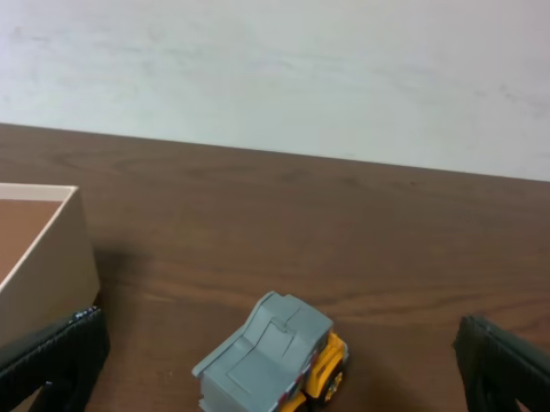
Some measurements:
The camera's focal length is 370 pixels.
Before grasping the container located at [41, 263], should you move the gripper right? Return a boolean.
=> false
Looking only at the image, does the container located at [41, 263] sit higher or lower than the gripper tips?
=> higher
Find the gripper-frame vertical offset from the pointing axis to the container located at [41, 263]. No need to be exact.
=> 2 in down
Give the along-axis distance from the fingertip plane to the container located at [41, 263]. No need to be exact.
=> around 5 in
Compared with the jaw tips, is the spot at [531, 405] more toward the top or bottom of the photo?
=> bottom
